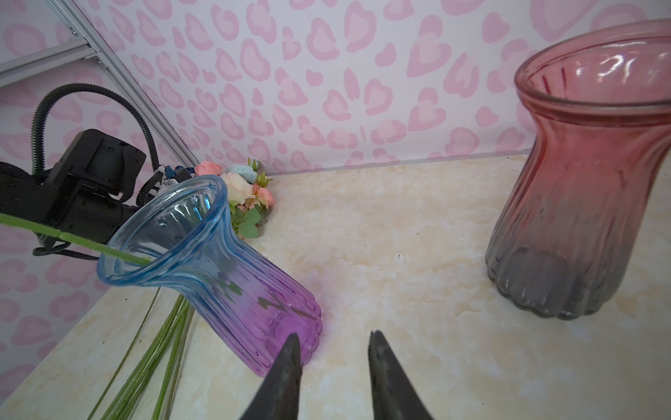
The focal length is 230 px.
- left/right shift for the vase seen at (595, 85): 7.2 inches right
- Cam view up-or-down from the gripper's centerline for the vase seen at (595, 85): Up
